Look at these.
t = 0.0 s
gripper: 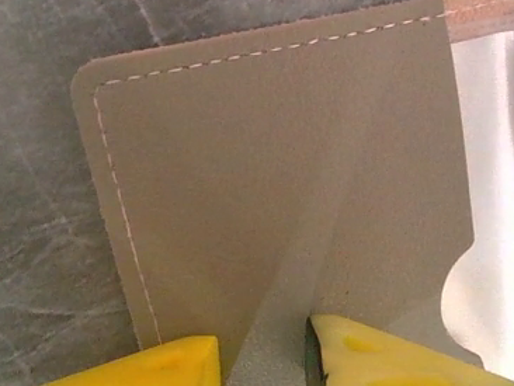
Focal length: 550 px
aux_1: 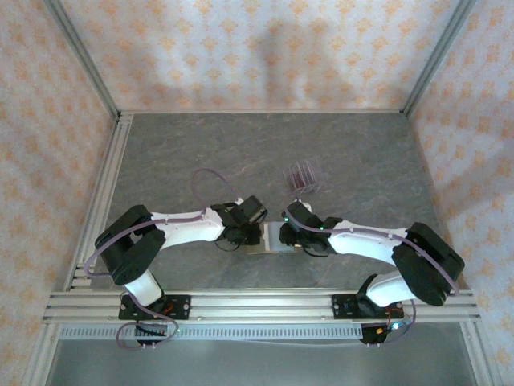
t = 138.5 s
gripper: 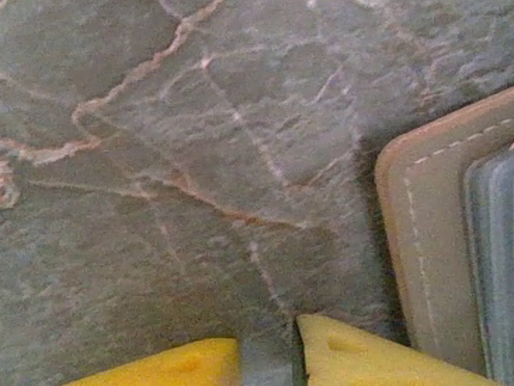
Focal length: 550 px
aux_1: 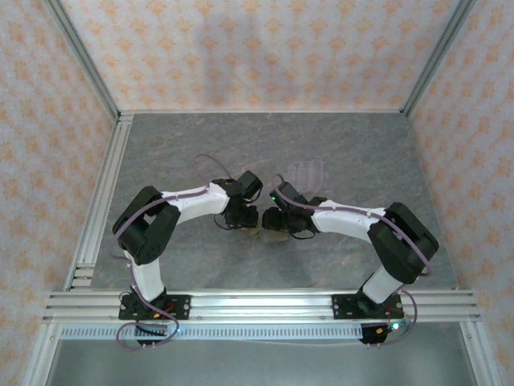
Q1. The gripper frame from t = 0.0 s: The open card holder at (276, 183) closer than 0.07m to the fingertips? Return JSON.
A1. {"estimate": true}

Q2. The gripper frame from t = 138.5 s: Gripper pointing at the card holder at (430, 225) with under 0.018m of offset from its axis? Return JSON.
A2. {"estimate": false}

